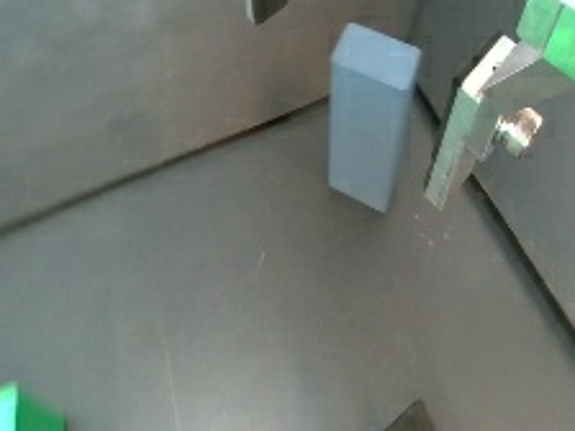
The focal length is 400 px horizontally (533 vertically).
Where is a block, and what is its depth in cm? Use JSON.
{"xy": [373, 73], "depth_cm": 24.4}
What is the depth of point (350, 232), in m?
0.308
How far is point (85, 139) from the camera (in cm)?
31.0
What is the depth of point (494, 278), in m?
0.290
